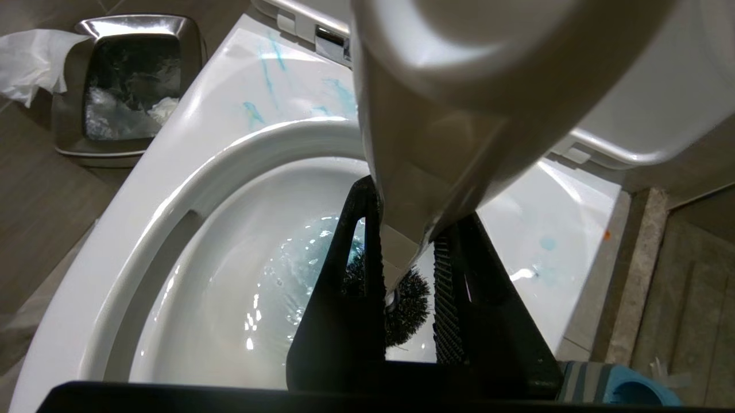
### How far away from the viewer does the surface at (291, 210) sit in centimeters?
42.1 cm.

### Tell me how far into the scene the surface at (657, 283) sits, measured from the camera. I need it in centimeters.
69.4 cm.

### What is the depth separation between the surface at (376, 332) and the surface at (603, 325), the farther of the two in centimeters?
61.1 cm.

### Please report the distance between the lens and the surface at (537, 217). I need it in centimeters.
32.0 cm.

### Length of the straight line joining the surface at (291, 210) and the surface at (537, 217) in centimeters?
25.6 cm.

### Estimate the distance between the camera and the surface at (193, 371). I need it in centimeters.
34.8 cm.

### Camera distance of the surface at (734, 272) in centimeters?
73.2 cm.

